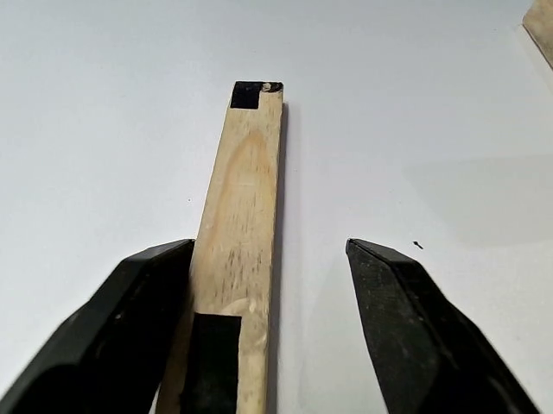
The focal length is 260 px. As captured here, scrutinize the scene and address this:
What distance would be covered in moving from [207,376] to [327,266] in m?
0.057

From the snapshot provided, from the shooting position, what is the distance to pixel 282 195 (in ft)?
0.403

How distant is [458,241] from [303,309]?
0.072m

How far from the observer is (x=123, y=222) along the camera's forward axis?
0.381 feet

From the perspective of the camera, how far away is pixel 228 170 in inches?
4.22

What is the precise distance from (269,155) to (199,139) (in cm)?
4.9

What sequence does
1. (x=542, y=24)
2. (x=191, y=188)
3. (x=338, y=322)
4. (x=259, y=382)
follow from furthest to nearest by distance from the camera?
(x=542, y=24), (x=191, y=188), (x=338, y=322), (x=259, y=382)

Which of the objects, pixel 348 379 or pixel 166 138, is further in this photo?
pixel 166 138

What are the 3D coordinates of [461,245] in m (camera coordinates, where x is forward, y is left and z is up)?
(0.110, -0.078, -0.008)

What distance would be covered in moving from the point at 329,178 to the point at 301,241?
36mm

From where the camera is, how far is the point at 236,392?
0.070 m

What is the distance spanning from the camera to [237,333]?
3.02 inches

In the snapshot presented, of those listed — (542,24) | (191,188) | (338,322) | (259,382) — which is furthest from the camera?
(542,24)

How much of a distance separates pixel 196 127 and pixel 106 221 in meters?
0.065

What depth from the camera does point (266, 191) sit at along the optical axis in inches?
4.02

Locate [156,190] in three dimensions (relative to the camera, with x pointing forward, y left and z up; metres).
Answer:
(0.124, 0.057, 0.017)

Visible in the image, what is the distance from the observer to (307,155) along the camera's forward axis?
0.133 m

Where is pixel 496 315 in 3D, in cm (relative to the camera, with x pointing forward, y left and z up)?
(9.7, -8.1, -3.3)

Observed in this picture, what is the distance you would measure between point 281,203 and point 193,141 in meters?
0.060

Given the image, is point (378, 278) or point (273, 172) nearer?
point (378, 278)

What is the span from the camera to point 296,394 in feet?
0.279

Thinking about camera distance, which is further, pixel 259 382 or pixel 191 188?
pixel 191 188

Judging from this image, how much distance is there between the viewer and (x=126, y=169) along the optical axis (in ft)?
0.420
